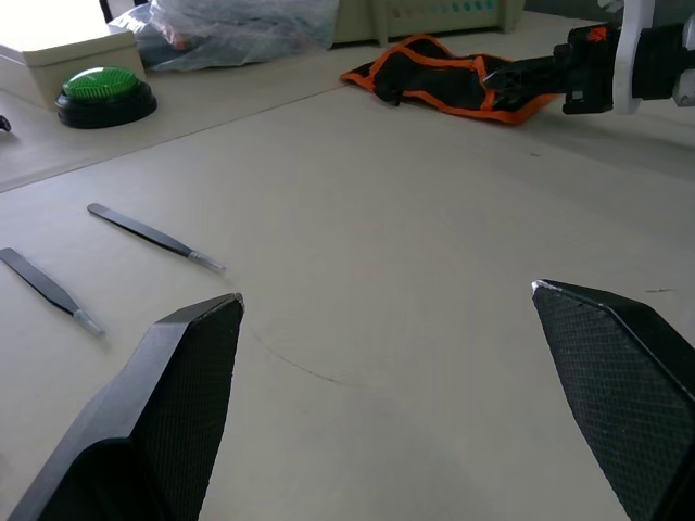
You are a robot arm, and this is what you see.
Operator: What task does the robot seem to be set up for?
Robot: Possibly picking up small tools
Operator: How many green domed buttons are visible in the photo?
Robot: One
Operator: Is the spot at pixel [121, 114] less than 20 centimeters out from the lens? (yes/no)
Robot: no
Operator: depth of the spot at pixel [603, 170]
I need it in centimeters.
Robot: 30 centimeters
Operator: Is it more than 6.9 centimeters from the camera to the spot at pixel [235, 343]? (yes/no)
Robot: yes
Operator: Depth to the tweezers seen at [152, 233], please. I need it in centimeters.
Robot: 24 centimeters
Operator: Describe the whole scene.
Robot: A pale tabletop is seen between two dark gripper jaws, with two slim dark tweezers lying on the left. Further back are a green domed button on a black base, a pale box, clear plastic bagging and a light-coloured basket. At the upper right, part of another robot arm reaches over a black fabric item with orange trim.
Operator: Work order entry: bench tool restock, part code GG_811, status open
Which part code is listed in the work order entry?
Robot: GG_811
